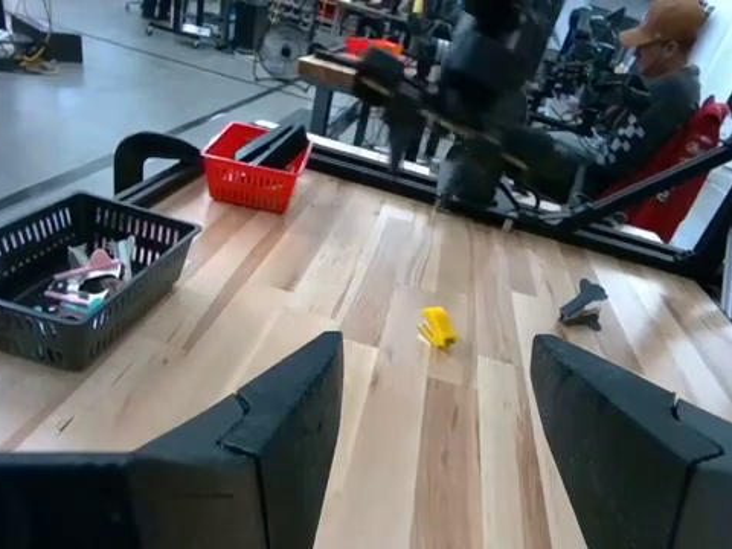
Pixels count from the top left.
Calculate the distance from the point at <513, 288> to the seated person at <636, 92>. About 1.399 m
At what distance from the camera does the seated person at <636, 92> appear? About 1.592 m
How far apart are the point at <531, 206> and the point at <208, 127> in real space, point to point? About 2.989 m
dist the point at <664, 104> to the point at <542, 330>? About 1.543 m
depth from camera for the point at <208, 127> About 3.320 m
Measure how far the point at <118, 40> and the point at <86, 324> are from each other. About 5.153 m
